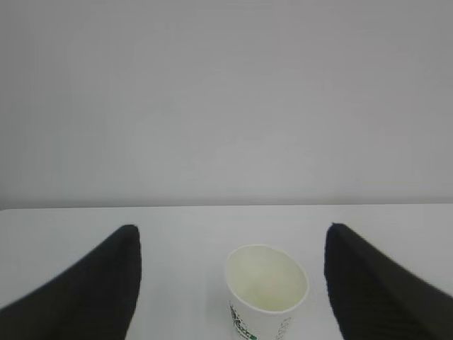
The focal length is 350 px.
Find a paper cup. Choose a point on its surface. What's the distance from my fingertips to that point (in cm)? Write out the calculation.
Where the fingertips would meet: at (233, 250), depth ~ 12.0 cm
Paper cup: at (267, 283), depth ~ 42.3 cm
Ahead = object depth - fingertip depth = 42.3 - 12.0 = 30.3 cm
Right of the fingertips ~ 4.8 cm
Down from the fingertips ~ 11.9 cm
Distance = sqrt(ahead**2 + right**2 + down**2) = sqrt(30.3**2 + 4.8**2 + 11.9**2) = 32.9 cm
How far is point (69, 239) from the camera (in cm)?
55.8
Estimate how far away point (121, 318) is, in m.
0.102
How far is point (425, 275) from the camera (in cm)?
51.2
